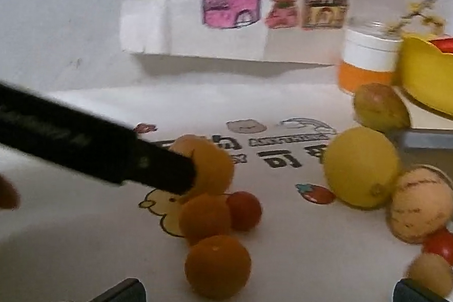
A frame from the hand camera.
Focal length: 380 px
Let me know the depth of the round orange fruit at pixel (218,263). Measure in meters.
approx. 0.183 m
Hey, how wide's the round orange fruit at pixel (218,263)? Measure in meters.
approx. 0.033 m
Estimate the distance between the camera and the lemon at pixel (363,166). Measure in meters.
approx. 0.259 m
